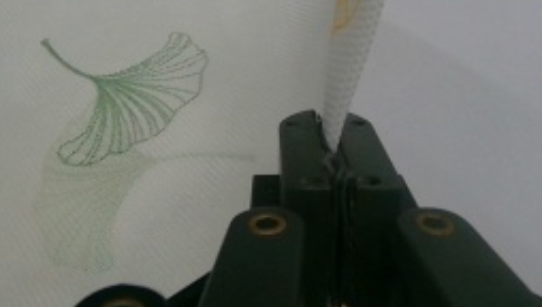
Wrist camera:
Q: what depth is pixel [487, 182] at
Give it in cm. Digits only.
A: 17
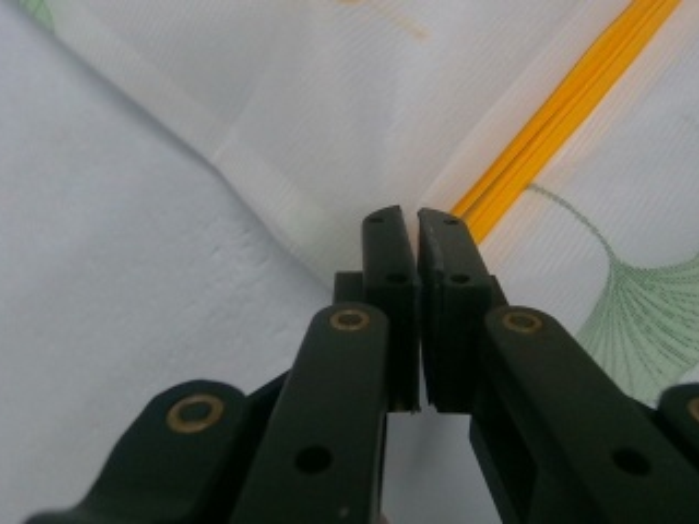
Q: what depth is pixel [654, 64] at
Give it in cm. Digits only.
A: 13
